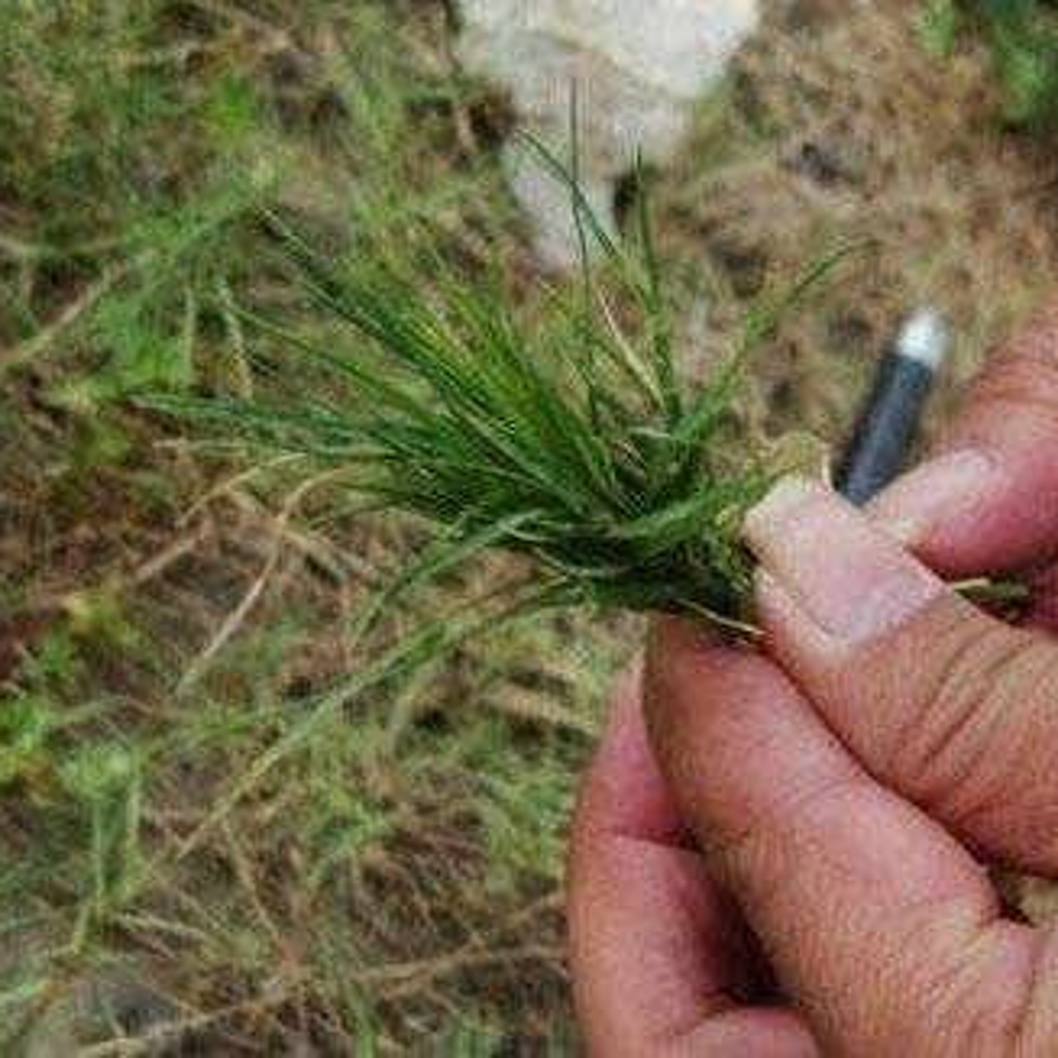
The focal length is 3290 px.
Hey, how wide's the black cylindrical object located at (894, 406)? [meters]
0.008 meters.
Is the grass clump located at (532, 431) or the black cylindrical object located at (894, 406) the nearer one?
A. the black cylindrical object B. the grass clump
B
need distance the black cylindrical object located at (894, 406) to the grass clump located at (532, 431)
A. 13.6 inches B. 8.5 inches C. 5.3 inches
C
